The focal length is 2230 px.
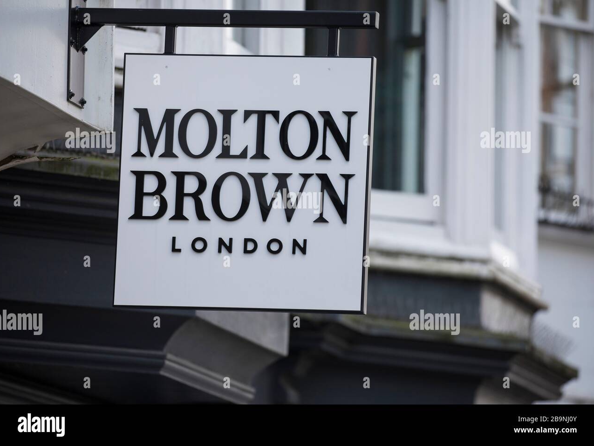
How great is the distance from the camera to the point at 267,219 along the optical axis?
312 inches

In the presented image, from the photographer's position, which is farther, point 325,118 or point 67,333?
point 67,333

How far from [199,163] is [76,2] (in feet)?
2.69

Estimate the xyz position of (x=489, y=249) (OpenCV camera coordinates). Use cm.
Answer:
(134, 19, 1552)

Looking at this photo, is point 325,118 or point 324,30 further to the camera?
point 324,30

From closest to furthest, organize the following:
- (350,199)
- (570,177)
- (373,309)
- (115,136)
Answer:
(350,199) < (115,136) < (373,309) < (570,177)

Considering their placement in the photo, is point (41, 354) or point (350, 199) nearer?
point (350, 199)

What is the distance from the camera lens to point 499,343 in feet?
49.7

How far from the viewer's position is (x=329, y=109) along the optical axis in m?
8.11

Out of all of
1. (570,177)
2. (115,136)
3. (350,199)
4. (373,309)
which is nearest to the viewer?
(350,199)

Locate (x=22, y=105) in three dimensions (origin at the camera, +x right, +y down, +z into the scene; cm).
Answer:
(-95, -41, 768)

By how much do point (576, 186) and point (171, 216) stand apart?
1351 centimetres

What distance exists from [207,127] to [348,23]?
645mm

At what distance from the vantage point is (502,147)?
17390 mm

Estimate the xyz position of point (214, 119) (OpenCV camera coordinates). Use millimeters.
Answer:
(-302, -376, 8109)

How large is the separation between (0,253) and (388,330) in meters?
5.08

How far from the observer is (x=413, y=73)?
16219 mm

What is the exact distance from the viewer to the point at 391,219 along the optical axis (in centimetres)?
1549

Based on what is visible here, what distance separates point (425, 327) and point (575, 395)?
182 inches

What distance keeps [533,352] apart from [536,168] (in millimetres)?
2921

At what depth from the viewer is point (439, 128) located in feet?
52.9

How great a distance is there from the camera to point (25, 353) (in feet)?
36.6

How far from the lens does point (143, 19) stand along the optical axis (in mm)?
8102
